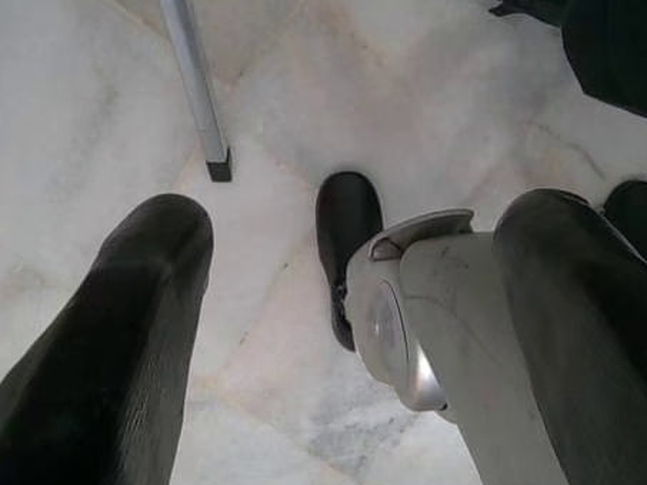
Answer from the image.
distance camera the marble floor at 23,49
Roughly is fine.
about 23 in
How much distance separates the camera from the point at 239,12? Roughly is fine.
about 23 in
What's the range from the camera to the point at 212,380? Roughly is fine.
about 26 in
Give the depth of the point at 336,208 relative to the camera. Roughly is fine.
about 23 in
